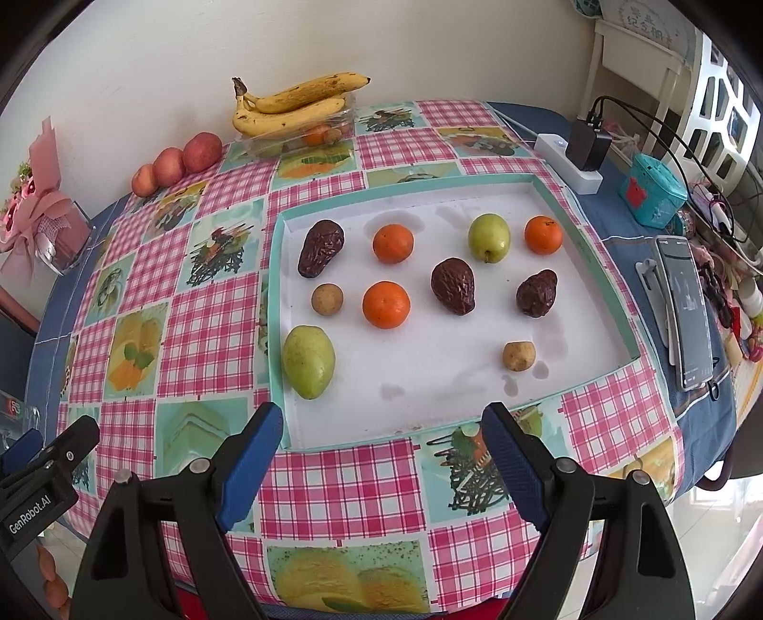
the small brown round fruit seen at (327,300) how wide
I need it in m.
I'd say 0.026 meters.
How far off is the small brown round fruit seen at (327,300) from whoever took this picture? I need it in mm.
The camera is 230 millimeters from the small brown round fruit seen at (327,300).
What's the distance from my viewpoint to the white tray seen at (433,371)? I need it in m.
It's about 0.218 meters away.
